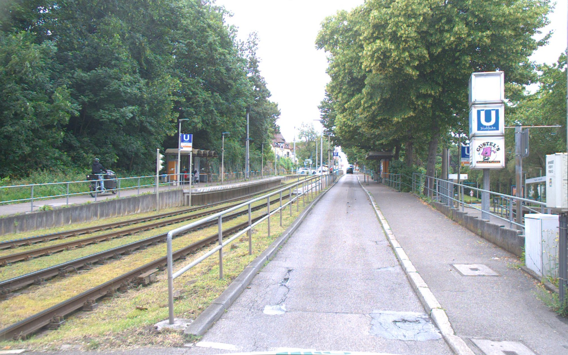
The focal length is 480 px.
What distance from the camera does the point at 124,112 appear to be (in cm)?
2853

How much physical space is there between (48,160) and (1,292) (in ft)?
61.8

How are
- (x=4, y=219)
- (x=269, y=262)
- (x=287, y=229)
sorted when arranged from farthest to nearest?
1. (x=4, y=219)
2. (x=287, y=229)
3. (x=269, y=262)

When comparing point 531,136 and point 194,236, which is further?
point 194,236

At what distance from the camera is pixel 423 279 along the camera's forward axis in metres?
6.82

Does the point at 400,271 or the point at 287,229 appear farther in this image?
the point at 287,229

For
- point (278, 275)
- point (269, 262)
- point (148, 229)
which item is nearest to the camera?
point (278, 275)

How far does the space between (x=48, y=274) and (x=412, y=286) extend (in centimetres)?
618

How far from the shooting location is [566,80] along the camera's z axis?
1854 inches

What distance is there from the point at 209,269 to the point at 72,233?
8.67 m

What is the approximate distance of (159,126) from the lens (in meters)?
33.8

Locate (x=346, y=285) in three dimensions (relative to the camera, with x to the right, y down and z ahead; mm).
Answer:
(812, 1486, 6713)

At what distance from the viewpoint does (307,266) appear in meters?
7.99

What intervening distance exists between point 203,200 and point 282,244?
2350 cm

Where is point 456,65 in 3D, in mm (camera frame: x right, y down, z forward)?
(7082, -4387, 20215)

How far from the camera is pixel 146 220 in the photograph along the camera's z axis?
20.6m

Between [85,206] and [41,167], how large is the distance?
8224 millimetres

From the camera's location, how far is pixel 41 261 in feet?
33.9

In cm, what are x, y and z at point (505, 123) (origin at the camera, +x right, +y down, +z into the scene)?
(557, -125, 1228)

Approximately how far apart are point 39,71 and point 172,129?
14.6m

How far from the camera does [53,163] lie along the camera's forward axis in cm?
2412

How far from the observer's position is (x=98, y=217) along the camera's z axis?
19689 mm

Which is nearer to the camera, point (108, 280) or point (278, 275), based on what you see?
point (278, 275)
